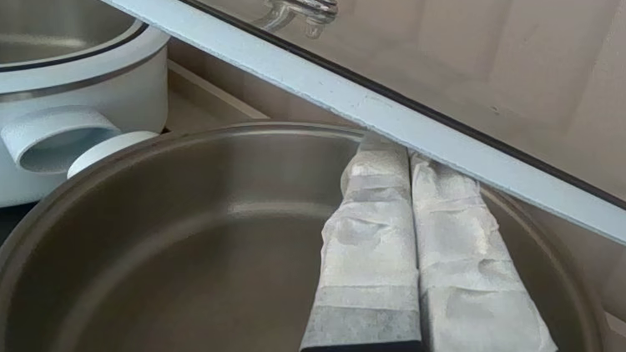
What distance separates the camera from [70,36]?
2.068 feet

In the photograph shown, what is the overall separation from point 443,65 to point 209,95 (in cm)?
30.4

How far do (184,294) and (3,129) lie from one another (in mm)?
192

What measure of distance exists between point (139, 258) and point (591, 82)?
348mm

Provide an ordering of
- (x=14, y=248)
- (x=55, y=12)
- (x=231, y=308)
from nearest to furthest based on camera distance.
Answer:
(x=14, y=248) < (x=231, y=308) < (x=55, y=12)

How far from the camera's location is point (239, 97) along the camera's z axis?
26.69 inches

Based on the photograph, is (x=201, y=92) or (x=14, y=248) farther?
(x=201, y=92)

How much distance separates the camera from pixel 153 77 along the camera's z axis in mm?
524

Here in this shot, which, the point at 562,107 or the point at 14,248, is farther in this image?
the point at 562,107

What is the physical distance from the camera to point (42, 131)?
42.0 centimetres

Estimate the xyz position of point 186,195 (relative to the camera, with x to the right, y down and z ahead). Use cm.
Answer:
(-9.4, 1.4, 41.7)

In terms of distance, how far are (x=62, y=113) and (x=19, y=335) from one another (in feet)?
0.709

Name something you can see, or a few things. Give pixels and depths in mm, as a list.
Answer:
- pot (160, 293): 386 mm

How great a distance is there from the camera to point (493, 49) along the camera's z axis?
42.2 centimetres

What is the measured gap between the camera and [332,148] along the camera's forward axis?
1.416 ft

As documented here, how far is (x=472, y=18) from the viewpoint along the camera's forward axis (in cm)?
42.6

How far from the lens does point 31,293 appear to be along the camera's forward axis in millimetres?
292

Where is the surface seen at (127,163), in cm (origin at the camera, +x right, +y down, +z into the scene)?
(-12.4, -0.9, 37.5)
